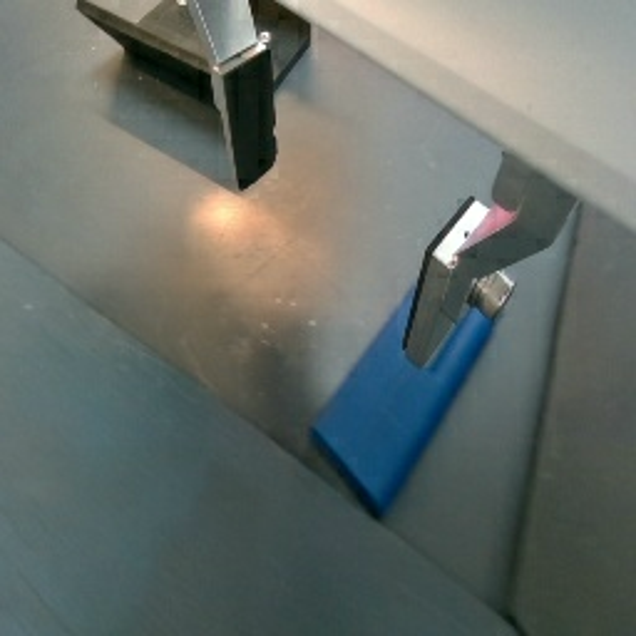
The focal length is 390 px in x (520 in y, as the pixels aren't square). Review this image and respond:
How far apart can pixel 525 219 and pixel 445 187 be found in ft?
0.55

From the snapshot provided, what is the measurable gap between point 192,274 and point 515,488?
6.84 inches

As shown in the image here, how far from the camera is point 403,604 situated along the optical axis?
13.3cm

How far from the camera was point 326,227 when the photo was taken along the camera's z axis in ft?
0.74

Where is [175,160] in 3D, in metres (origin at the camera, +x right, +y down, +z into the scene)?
(-0.085, -0.075, 0.243)

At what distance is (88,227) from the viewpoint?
0.718ft

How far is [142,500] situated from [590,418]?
180mm

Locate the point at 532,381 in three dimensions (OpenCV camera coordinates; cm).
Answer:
(10.9, 2.3, 18.8)

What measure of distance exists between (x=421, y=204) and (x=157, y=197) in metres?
0.16

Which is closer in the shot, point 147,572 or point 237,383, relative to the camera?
point 147,572

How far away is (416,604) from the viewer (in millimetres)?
133

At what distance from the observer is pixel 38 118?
10.06 inches

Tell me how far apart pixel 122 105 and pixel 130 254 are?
4.04 inches

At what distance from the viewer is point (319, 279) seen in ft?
0.69

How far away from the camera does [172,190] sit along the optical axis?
23.3cm

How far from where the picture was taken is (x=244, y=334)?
0.19 m

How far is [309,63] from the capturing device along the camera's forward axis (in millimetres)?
290

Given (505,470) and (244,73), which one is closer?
(244,73)

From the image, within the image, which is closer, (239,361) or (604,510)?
(604,510)

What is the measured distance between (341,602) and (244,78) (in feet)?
0.48

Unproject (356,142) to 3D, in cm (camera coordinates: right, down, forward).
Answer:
(3.0, -8.7, 25.5)
